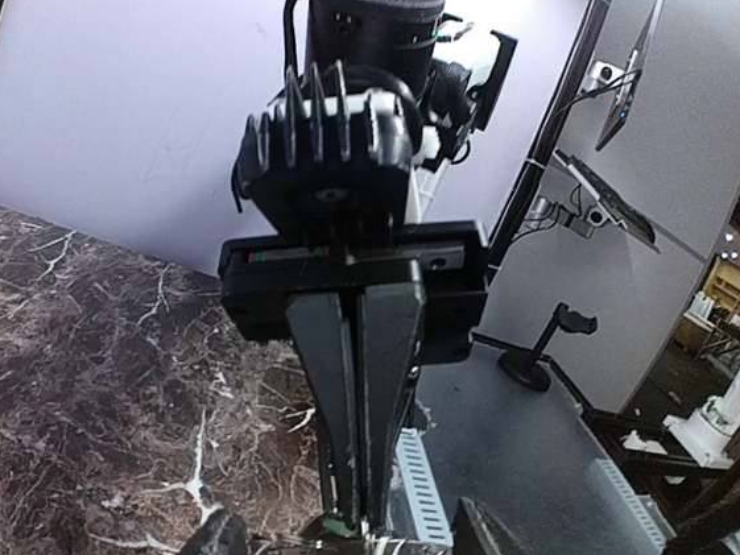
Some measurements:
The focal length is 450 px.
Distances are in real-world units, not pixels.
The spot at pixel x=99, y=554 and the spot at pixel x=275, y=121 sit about 30.3 cm from each other.
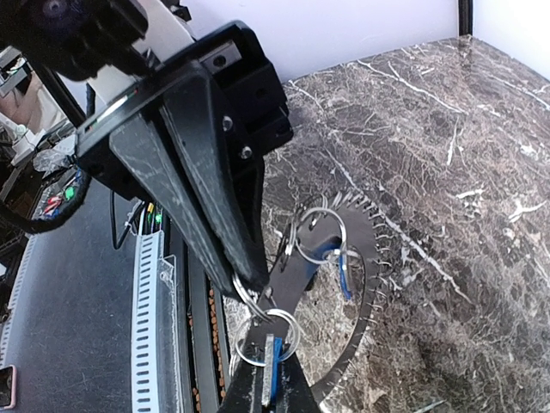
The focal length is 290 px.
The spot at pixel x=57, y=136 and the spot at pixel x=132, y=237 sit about 80.7 cm from each other.
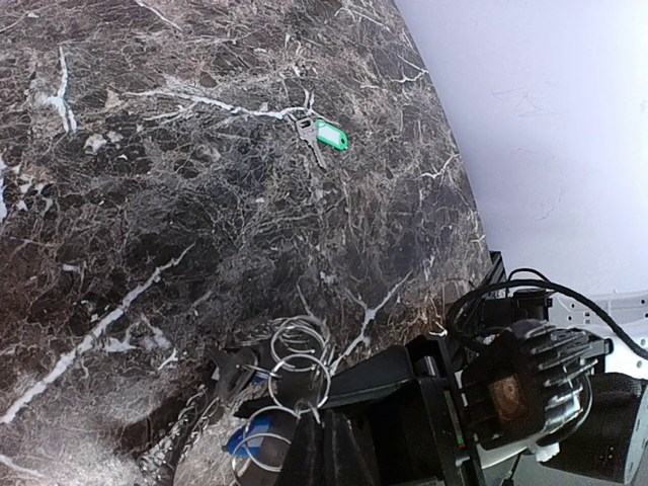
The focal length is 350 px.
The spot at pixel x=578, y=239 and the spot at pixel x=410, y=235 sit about 44.1 cm from each other.
